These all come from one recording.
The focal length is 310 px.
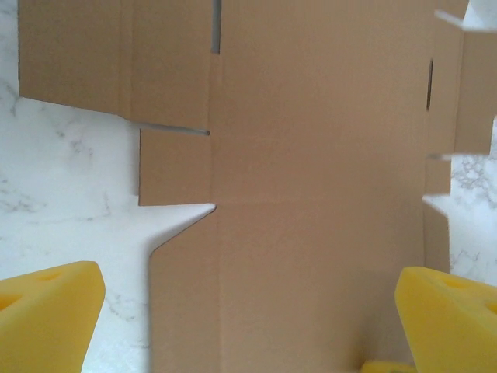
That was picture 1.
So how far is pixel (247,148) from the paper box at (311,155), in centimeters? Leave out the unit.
6.4
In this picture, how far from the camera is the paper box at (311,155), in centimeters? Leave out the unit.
25.5
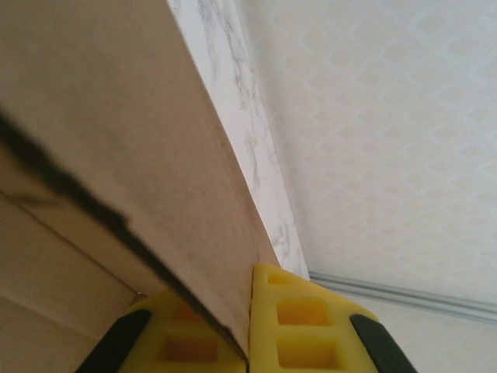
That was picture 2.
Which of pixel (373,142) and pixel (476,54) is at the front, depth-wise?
pixel (476,54)
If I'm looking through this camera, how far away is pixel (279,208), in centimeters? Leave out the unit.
58.7
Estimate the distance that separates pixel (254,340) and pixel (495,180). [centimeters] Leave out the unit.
55.9
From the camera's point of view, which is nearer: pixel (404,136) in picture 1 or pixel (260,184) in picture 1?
pixel (260,184) in picture 1
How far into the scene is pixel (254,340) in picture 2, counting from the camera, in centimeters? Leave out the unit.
5.6
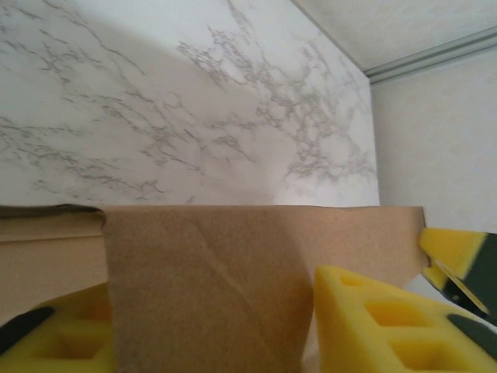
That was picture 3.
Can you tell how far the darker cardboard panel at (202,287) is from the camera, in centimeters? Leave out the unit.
6.4
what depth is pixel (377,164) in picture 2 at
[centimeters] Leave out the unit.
52.8
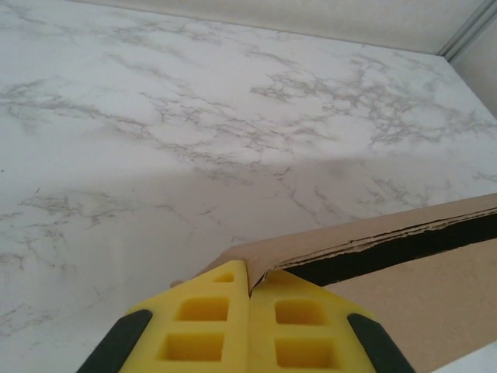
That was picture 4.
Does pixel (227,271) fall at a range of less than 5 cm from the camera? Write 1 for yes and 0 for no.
0
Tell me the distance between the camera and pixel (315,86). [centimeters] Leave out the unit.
50.1
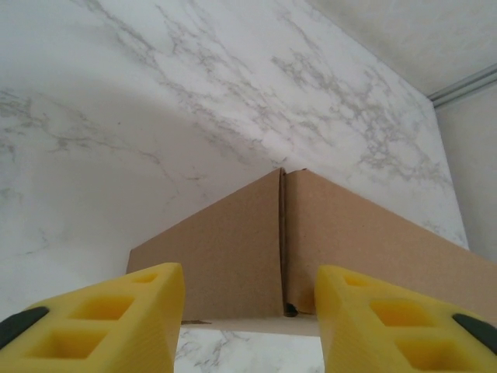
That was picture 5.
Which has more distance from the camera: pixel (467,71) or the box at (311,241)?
pixel (467,71)
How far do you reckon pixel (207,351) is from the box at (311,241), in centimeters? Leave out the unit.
17.7
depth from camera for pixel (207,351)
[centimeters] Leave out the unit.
23.5
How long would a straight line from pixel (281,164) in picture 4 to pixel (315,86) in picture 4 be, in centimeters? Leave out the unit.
19.3
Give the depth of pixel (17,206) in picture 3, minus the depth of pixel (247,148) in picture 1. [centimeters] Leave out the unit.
-4.9
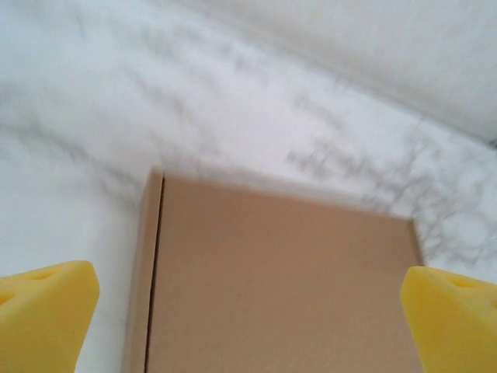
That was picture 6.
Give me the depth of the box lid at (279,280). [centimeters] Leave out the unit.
23.8
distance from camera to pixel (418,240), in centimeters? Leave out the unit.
33.0
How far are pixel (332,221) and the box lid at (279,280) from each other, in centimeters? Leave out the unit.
8.3
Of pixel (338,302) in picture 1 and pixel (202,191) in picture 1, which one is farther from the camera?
pixel (338,302) in picture 1
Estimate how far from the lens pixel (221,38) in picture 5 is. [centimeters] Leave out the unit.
34.8
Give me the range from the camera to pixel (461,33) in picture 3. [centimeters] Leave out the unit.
61.0
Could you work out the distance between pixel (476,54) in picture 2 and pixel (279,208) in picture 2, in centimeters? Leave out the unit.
37.1
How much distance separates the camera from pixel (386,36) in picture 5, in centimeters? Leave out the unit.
61.6
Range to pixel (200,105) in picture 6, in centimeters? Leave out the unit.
32.8
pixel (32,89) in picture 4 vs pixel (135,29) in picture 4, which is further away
pixel (135,29) in picture 4
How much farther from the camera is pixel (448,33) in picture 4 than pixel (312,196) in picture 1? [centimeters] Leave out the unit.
47.0
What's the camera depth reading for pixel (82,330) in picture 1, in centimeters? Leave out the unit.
8.5
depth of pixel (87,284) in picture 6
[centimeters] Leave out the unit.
9.0
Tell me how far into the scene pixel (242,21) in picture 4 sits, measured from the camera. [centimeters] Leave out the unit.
56.2
